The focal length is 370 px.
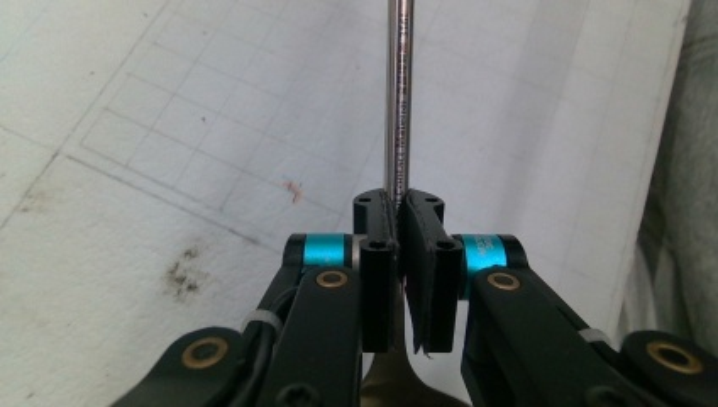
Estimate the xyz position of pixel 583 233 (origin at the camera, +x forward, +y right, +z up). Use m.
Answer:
(0.160, 0.098, -0.013)

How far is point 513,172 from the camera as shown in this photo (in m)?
0.17

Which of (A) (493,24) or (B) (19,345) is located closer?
(B) (19,345)

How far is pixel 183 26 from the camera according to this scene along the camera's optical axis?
0.18 m

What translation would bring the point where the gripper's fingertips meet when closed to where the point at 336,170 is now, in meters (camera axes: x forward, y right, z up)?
(0.049, -0.020, 0.022)

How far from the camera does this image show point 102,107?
165 mm

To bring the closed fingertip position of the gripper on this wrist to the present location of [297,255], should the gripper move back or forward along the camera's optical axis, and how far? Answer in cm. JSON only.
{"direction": "back", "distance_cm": 3.0}

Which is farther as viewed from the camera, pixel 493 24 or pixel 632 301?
pixel 493 24

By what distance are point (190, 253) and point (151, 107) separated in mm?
71

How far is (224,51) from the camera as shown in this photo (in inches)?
6.94

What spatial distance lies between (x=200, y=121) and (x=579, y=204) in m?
0.17

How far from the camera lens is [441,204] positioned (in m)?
0.10

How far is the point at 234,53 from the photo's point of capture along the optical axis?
0.18 meters

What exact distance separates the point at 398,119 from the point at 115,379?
5.47 inches

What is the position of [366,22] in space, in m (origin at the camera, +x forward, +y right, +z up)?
(0.184, 0.004, 0.091)

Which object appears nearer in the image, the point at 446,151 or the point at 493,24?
the point at 446,151

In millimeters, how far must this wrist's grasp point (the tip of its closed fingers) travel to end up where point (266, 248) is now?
62

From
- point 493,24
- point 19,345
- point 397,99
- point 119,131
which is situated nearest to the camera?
point 397,99

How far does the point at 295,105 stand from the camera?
6.69 inches

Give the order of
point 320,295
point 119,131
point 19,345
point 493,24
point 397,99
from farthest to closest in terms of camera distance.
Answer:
point 493,24 > point 119,131 > point 19,345 > point 397,99 > point 320,295

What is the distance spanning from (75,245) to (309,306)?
0.449ft

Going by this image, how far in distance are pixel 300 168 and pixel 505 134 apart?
0.10 metres

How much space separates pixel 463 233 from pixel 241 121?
0.11m

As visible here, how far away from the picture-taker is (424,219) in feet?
0.30

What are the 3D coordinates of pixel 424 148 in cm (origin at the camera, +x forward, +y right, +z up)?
(16.7, 2.9, 2.5)

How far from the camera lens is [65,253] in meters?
0.15

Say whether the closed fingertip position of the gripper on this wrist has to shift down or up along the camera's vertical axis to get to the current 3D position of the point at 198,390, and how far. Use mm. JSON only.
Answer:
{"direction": "down", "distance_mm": 17}
